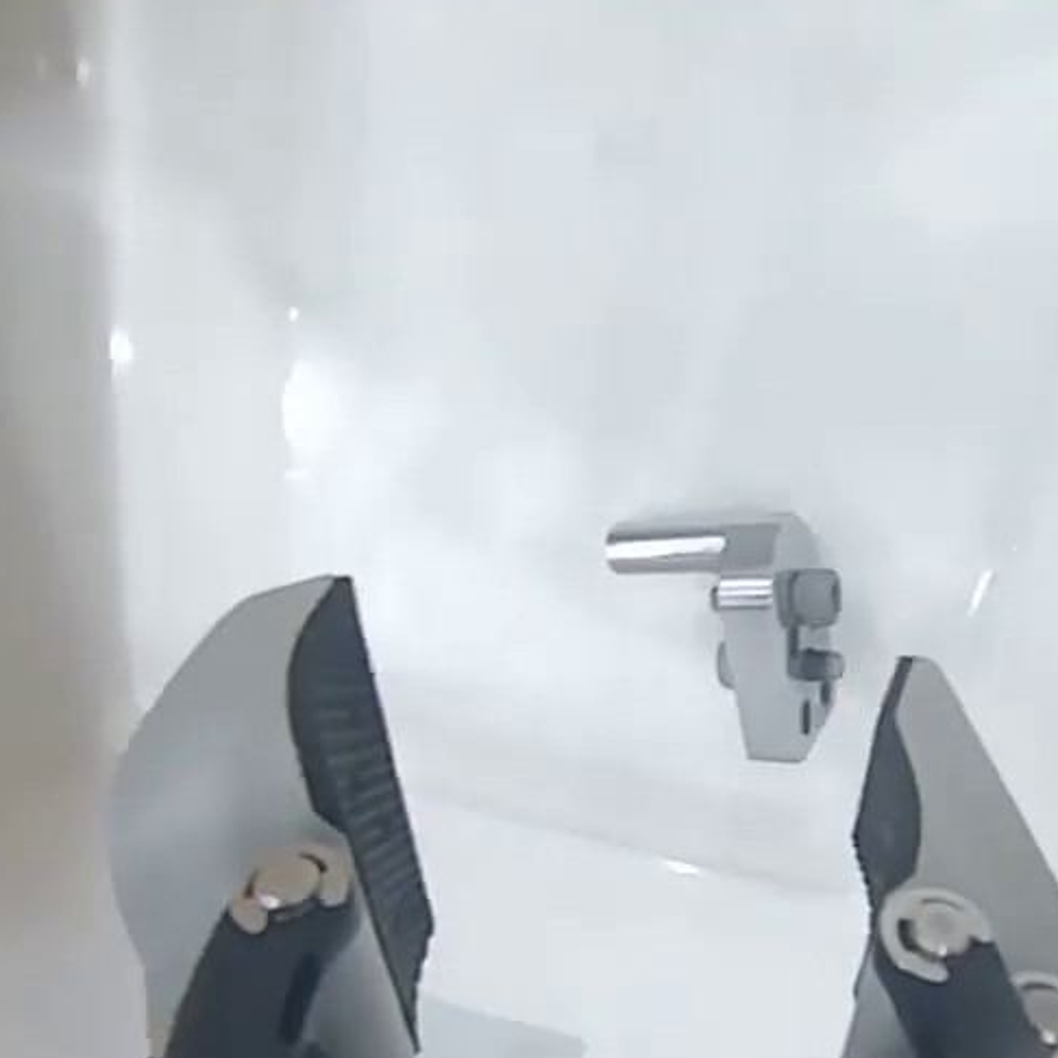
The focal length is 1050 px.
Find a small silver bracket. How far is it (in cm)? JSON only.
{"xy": [765, 630], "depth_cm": 18.8}
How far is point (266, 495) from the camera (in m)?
0.200
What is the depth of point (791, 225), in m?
0.165
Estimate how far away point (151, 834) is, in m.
0.105
